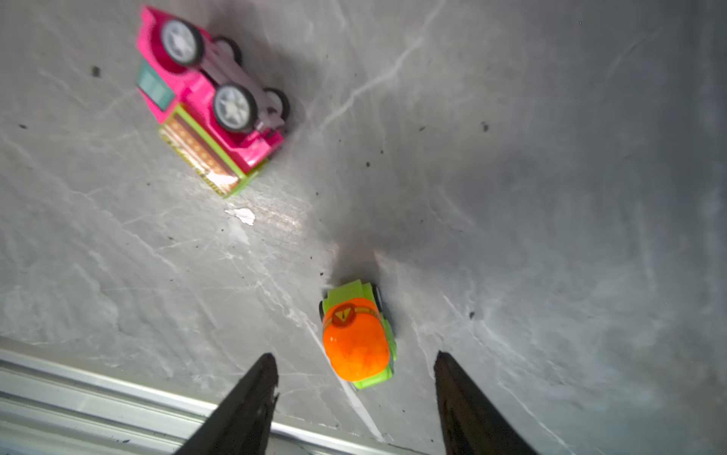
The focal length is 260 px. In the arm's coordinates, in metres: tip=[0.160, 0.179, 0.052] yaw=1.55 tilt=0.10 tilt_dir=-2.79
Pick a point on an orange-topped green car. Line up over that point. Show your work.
Orange-topped green car: at (359, 343)
Spot straight below the gripper: (353, 349)
Offset right in the image: about 0.003 m
Offset up in the image: about 0.002 m
Image right, in the arm's axes = (cos(yaw), sin(yaw)) = (cos(1.55), sin(1.55)) = (0.021, 1.000)
Image up, in the arm's axes = (-sin(yaw), cos(yaw)) = (-1.000, 0.021)
Move = offset right * image right + offset up * image up = 0.003 * (0.021, 1.000) + 0.002 * (-1.000, 0.021) = (-0.002, 0.003) m
Goal = tip + move = (0.160, 0.179) + (-0.002, 0.003) = (0.158, 0.182) m
Distance to move = sqrt((-0.002)^2 + 0.003^2) = 0.004 m
Already lined up (within 0.02 m)? 0.004 < 0.02, so yes
